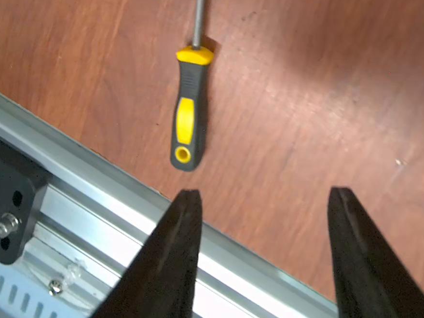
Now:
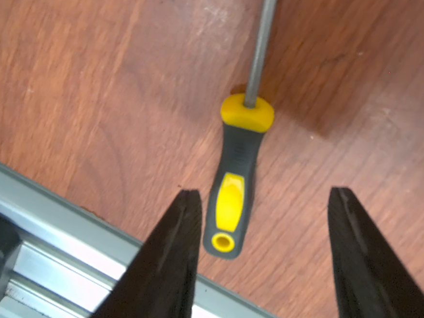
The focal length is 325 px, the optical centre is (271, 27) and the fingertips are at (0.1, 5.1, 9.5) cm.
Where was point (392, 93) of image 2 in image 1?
[288, 36]
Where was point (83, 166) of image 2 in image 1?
[92, 114]
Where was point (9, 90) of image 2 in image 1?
[46, 59]
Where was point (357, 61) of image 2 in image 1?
[263, 15]
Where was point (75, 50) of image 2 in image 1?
[89, 25]
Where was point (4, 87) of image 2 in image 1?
[43, 56]
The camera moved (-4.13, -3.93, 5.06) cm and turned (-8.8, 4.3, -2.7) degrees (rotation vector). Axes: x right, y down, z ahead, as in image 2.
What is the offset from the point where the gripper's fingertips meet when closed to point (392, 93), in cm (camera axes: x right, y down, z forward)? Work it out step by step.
Same point in image 1: (288, 36)
Lens distortion: small
Corrected for the turn = (288, 36) rotated by (8.8, -4.3, 2.7) degrees = (264, -14)
Parallax in x = 264 - 392 = -128 px
Pixels from centre = 264 - 271 = -7 px
Depth = (focal length × move right - pixels from centre × move ahead) / parallax = (325 × (-4.13) - (-7) × 5.06) / (-128) = (-1342.25 - (-35.42)) / (-128) = -1306.83 / (-128) = 10.2 cm
Right of the camera ≈ 3.8 cm
Down from the camera ≈ 1.9 cm
From the fingertips = (right, down, depth) - fingertips = (3.8, 1.9, 10.2) - (0.1, 5.1, 9.5) = (3.7, -3.2, 0.7) cm
If I closed now, would that point be between the fingertips? no
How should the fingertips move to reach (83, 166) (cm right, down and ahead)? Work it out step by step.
Same point in image 1: (92, 114)
Lens distortion: small
Corrected for the turn = (92, 114) rotated by (8.8, -4.3, 2.7) degrees = (61, 56)
Parallax in y = 56 - 166 = -110 px
Pixels from centre = 56 - 27 = 29 px
Depth = (focal length × move down - pixels from centre × move ahead) / parallax = (325 × (-3.93) - 29 × 5.06) / (-110) = (-1277.25 - 146.74) / (-110) = -1423.99 / (-110) = 12.9 cm
Right of the camera ≈ -7.4 cm
Down from the camera ≈ 5.2 cm
From the fingertips = (right, down, depth) - fingertips = (-7.4, 5.2, 12.9) - (0.1, 5.1, 9.5) = (-7.5, 0.1, 3.4) cm
If I closed now, would that point be between the fingertips? no
